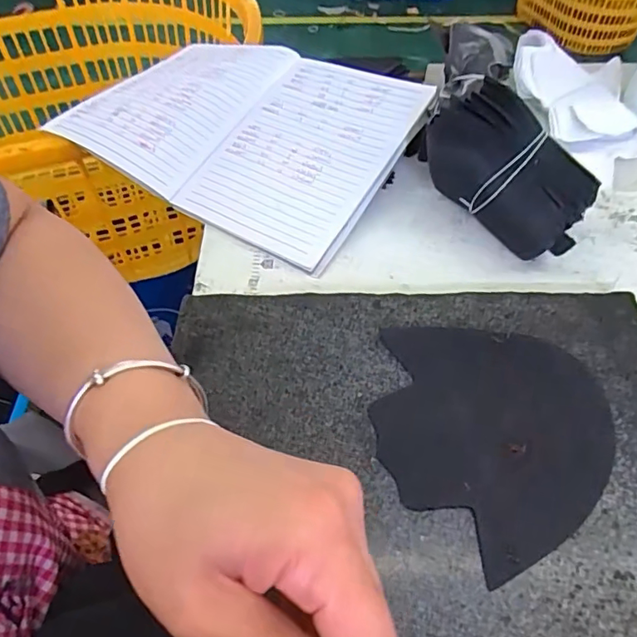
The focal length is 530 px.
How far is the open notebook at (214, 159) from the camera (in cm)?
55.9
